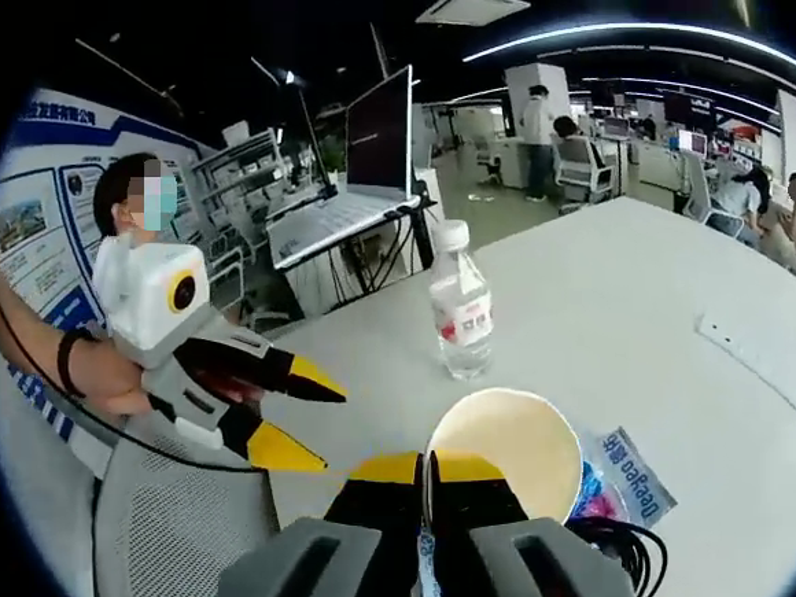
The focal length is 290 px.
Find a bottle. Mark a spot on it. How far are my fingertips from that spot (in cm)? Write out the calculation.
Where the fingertips would meet: at (442, 438), depth ≈ 12.8 cm
Bottle: at (457, 288), depth ≈ 25.0 cm
Ahead = object depth − fingertip depth = 25.0 − 12.8 = 12.2 cm
Right of the fingertips ≈ 2.3 cm
Down from the fingertips ≈ -8.3 cm
Distance = √(ahead² + right² + down²) = √(12.2² + 2.3² + (-8.3)²) = 14.9 cm
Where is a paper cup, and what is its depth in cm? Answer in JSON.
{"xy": [509, 426], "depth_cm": 11.9}
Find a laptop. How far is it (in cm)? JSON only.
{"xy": [375, 188], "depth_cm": 53.8}
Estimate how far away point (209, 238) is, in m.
3.161
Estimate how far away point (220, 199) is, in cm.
322.8
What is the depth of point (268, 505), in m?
0.235
